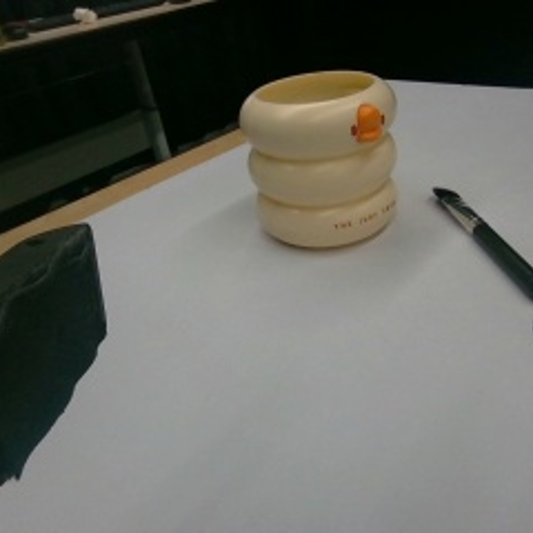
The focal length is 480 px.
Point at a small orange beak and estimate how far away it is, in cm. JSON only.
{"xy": [369, 121], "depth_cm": 28.0}
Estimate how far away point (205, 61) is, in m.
2.526
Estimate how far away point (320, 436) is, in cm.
20.6
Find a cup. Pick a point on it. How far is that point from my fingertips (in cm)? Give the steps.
Where the fingertips would meet: at (330, 294), depth ~ 11.2 cm
Cup: at (316, 116), depth ~ 28.1 cm
Ahead = object depth - fingertip depth = 28.1 - 11.2 = 16.9 cm
Right of the fingertips ~ 0.8 cm
Down from the fingertips ~ -9.4 cm
Distance = sqrt(ahead**2 + right**2 + down**2) = sqrt(16.9**2 + 0.8**2 + (-9.4)**2) = 19.4 cm
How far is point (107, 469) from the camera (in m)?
0.205
